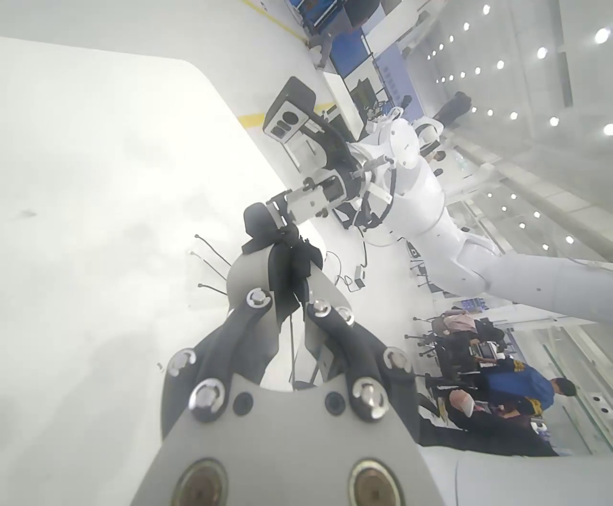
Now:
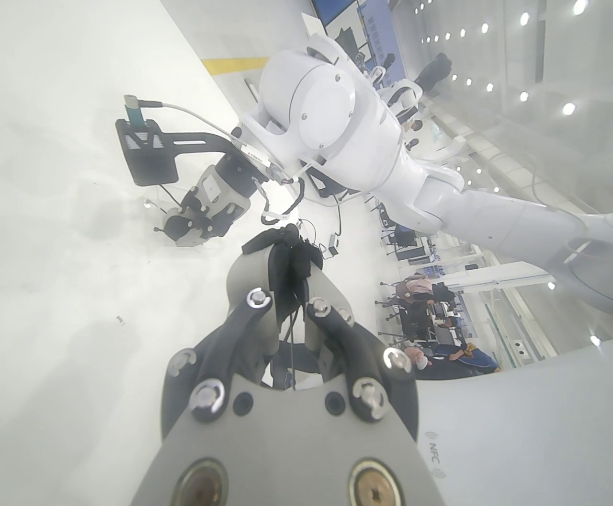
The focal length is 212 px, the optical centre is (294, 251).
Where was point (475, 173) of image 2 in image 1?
[510, 199]
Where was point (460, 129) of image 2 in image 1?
[487, 156]
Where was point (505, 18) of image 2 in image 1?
[521, 53]
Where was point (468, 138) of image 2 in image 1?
[496, 165]
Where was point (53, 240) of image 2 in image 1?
[113, 295]
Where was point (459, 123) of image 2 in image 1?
[484, 151]
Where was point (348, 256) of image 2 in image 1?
[376, 288]
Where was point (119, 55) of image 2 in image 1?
[177, 130]
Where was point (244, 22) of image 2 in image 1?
[273, 83]
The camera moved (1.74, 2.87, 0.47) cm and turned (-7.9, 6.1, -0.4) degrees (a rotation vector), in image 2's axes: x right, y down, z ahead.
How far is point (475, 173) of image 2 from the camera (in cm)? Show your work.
In image 1: (510, 199)
Lens distortion: small
With the camera's turn undone = (510, 199) rotated by (7.9, -6.1, 0.4) degrees = (476, 175)
Parallax in y = 175 - 173 = 2 px, too small to triangulate
Estimated depth ≈ 467.8 cm
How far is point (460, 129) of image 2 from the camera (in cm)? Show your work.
In image 1: (487, 156)
Lens distortion: small
With the camera's turn undone = (487, 156) rotated by (7.9, -6.1, 0.4) degrees = (461, 130)
Parallax in x = 461 - 460 = 1 px, too small to triangulate
Estimated depth ≈ 501.2 cm
